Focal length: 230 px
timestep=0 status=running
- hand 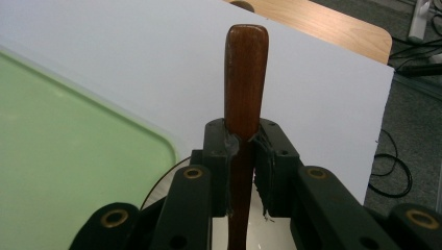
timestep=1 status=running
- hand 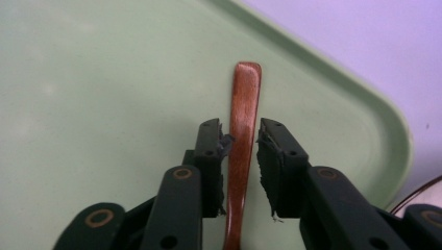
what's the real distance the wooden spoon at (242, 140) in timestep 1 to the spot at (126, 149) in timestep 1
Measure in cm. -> approximately 7.3 centimeters
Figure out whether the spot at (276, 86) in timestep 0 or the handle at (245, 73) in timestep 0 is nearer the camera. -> the handle at (245, 73) in timestep 0
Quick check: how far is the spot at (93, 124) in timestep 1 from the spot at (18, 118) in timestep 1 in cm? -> approximately 5.3 centimeters
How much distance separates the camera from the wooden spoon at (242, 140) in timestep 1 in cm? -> approximately 13.5 centimeters
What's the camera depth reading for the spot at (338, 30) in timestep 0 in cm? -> approximately 37.9 centimeters
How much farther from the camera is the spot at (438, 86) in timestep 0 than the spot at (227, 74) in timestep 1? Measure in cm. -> 107.7 centimeters
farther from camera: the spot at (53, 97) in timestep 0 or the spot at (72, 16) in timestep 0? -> the spot at (72, 16) in timestep 0
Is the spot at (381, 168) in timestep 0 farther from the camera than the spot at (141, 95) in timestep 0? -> yes
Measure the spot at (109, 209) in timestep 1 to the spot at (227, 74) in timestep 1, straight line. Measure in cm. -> approximately 10.1 centimeters
